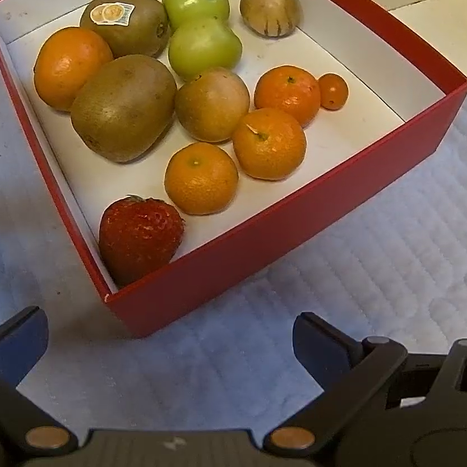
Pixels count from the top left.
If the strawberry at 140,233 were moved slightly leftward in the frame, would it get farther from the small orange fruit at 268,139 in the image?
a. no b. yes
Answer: b
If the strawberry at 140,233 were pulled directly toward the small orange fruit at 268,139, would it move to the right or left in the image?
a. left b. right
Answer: b
